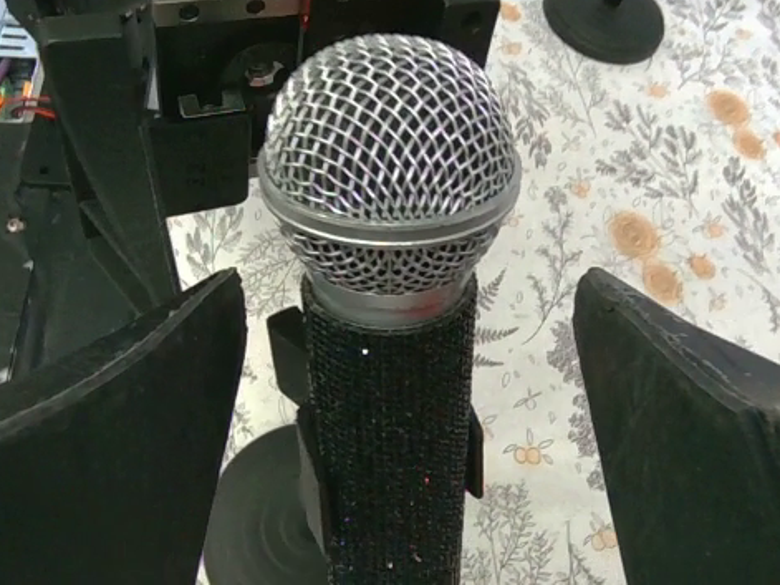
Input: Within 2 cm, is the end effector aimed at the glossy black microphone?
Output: no
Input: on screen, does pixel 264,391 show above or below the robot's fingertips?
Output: below
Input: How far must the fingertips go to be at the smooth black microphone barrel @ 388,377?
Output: roughly 2 cm
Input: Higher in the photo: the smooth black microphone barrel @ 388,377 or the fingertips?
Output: the fingertips
